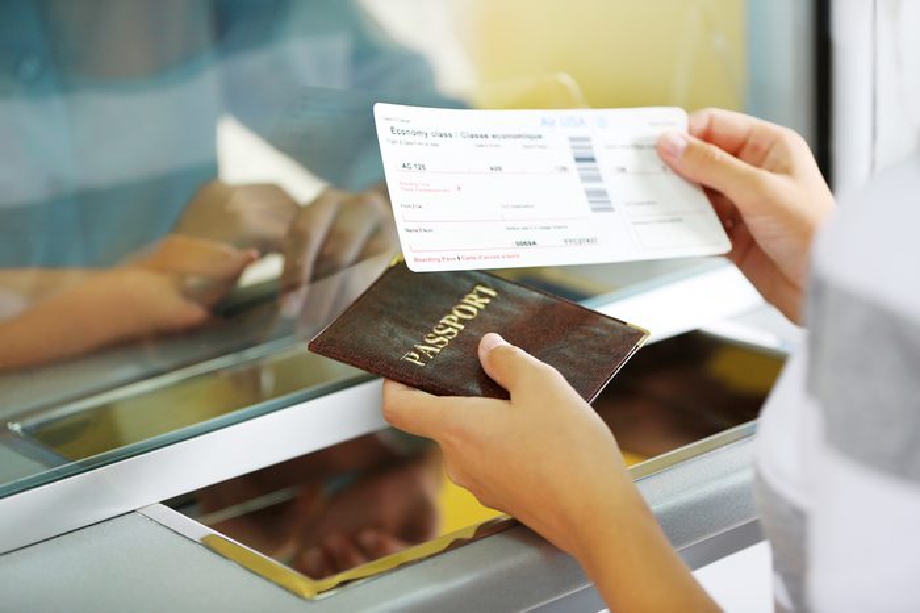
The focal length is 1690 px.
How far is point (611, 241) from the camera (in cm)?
80.3
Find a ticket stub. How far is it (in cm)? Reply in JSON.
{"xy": [538, 187], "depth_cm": 80.6}
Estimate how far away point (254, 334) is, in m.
0.861
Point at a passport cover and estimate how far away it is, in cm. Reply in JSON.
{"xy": [456, 325], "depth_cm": 78.0}
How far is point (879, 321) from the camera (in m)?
0.558
